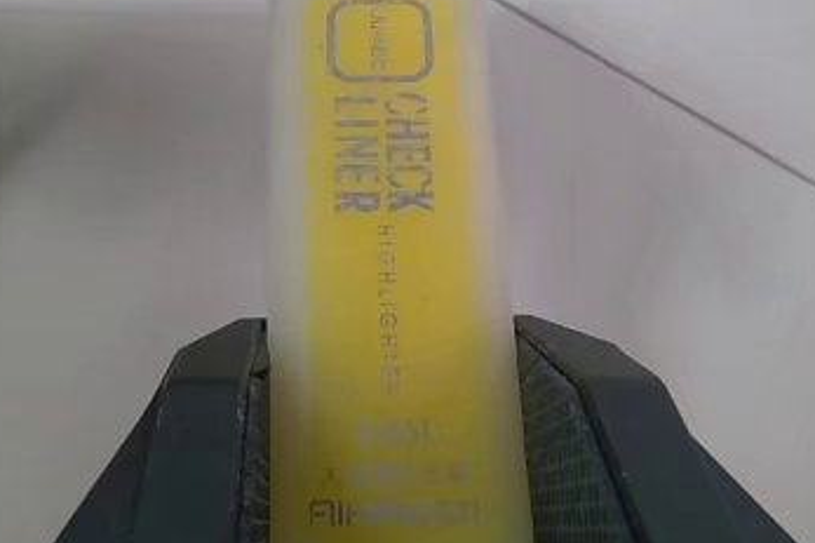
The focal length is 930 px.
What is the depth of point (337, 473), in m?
0.085
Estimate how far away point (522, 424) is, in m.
0.085
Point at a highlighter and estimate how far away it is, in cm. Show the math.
Pixel: (391, 170)
Edge pixels: (273, 193), (496, 189)
Span in the image = sqrt((496 - 273)^2 + (193 - 189)^2) = 223 px
Physical span: about 2.3 cm
Depth = focal length * physical span / span in the image = 930 * 2.3 / 223 = 9.6 cm
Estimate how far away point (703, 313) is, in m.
0.226
